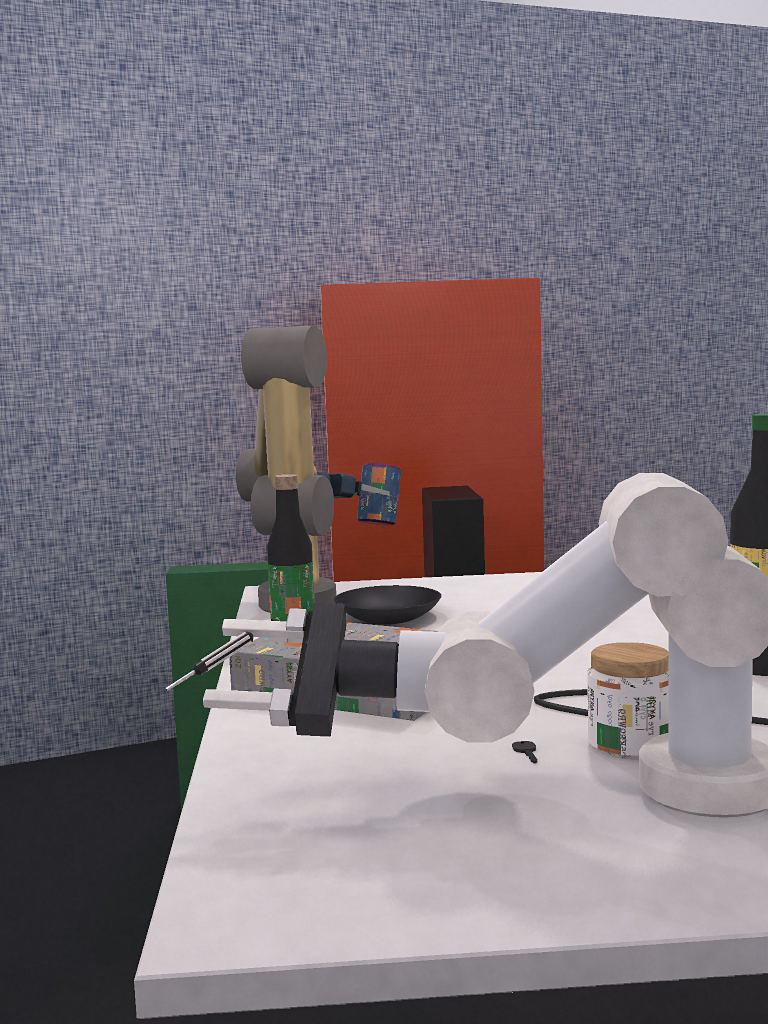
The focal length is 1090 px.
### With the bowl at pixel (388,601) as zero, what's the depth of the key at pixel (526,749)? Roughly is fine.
-2 ft.

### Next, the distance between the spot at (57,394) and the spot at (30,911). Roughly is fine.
5 ft.

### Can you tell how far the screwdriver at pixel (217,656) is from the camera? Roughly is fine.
3 ft.

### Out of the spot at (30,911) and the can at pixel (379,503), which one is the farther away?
The spot at (30,911).

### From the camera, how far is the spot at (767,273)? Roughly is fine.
15 ft.

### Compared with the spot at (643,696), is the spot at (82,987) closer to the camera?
No.

